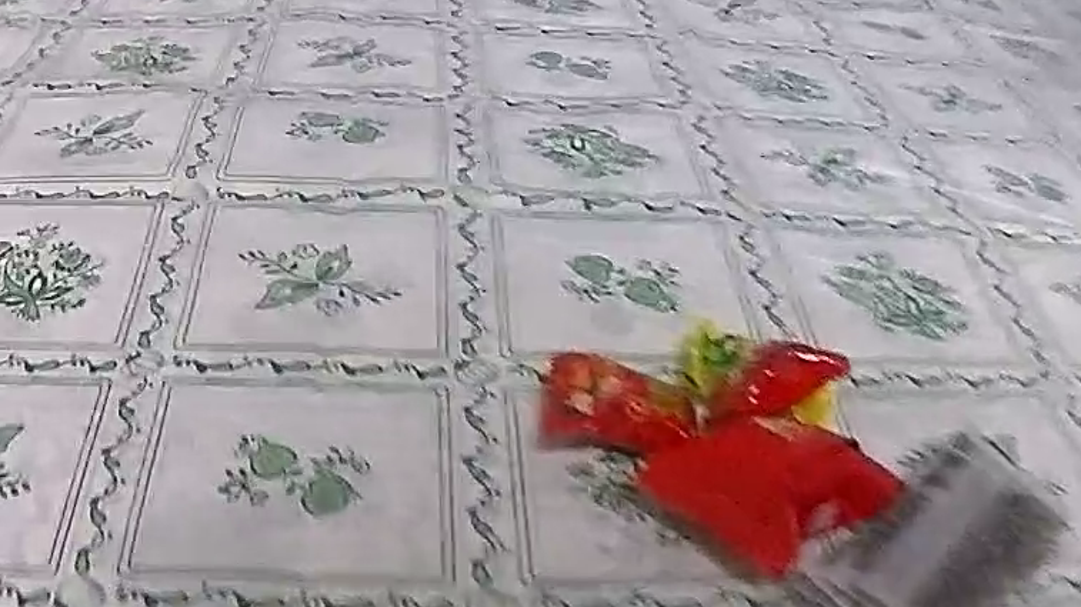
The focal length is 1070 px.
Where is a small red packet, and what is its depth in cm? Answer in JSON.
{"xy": [596, 402], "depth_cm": 29.2}
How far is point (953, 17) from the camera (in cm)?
61.9
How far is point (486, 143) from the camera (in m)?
0.414
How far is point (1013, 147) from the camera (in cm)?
47.8
